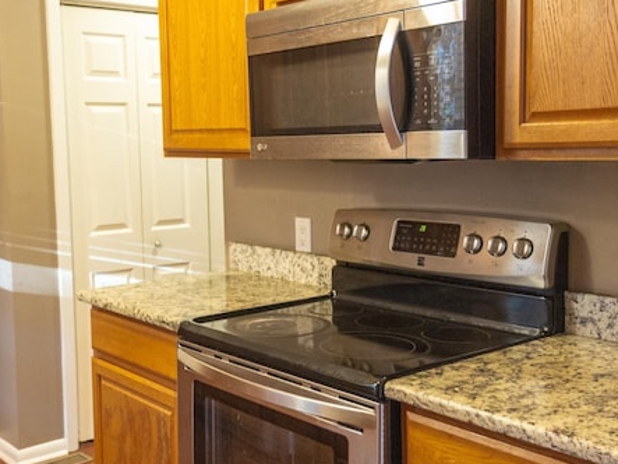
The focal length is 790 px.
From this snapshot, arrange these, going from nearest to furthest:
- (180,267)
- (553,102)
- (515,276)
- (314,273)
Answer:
1. (553,102)
2. (515,276)
3. (314,273)
4. (180,267)

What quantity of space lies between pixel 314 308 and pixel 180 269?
5.92 feet

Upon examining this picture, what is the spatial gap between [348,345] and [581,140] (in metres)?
0.63

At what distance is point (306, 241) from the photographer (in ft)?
8.05

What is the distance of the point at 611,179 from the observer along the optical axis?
5.63 feet

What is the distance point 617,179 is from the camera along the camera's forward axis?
1707 mm

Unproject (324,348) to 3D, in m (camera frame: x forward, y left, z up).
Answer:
(1.69, -0.03, -0.25)

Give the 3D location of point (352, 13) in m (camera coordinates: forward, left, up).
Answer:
(1.76, -0.10, 0.48)

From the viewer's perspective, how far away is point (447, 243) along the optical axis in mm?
1949

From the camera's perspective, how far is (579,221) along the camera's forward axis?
1779mm

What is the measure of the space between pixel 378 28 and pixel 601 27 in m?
0.47

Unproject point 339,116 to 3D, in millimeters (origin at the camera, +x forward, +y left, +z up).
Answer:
(1847, -71, 267)

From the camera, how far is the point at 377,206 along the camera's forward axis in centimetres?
222

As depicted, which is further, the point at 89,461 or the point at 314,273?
the point at 89,461

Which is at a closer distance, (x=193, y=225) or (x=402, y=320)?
(x=402, y=320)

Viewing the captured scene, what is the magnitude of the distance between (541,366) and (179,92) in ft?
4.47

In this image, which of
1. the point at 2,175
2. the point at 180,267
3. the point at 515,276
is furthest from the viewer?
the point at 180,267

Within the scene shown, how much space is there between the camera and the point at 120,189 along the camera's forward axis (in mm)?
3557

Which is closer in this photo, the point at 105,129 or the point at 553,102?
the point at 553,102

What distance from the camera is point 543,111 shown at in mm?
1539

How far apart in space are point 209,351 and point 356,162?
0.73 meters

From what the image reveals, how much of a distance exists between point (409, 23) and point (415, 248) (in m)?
0.61

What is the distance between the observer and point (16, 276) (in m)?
3.20
